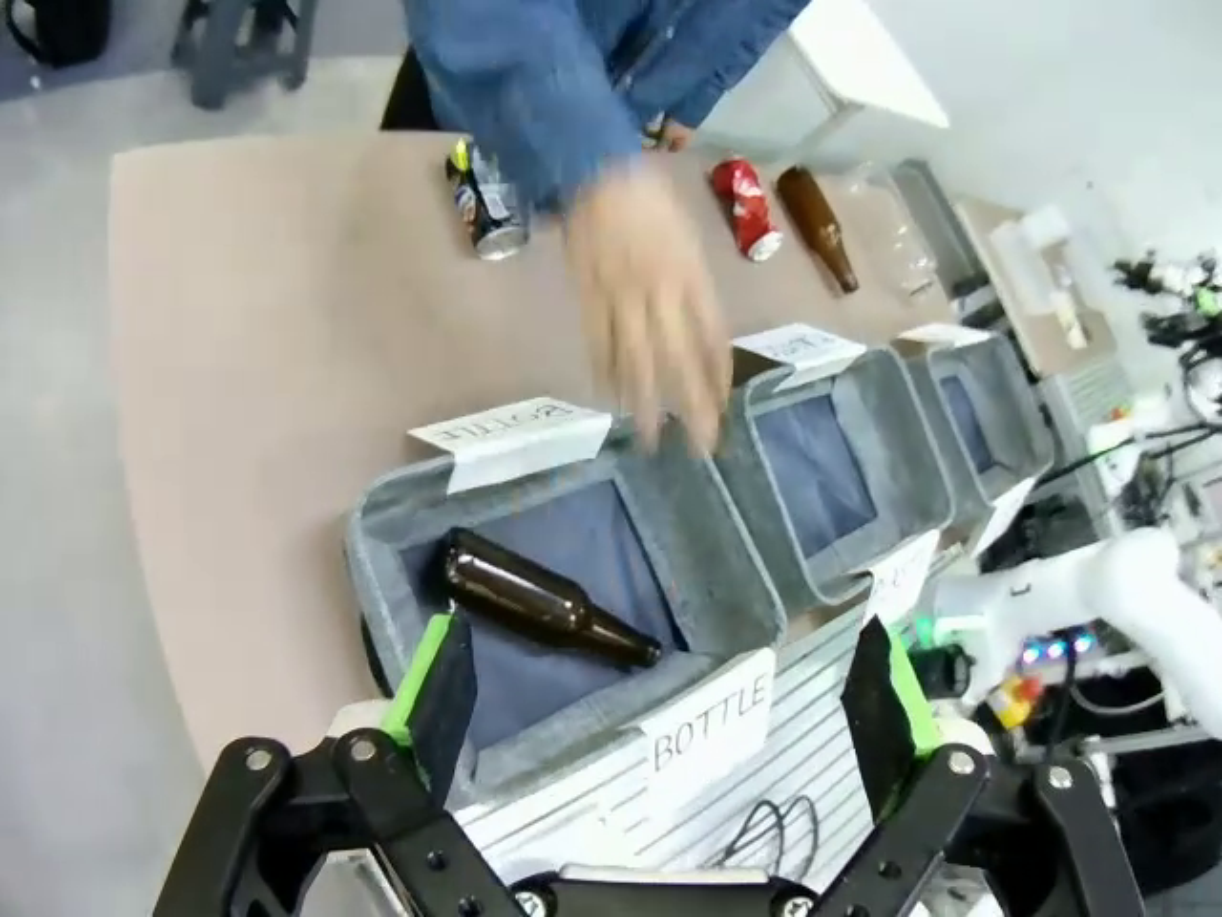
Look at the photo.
Q1. Any idea how wide the brown bottle at (493,581) is?
Options: 0.17 metres | 0.05 metres | 0.10 metres
A1. 0.05 metres

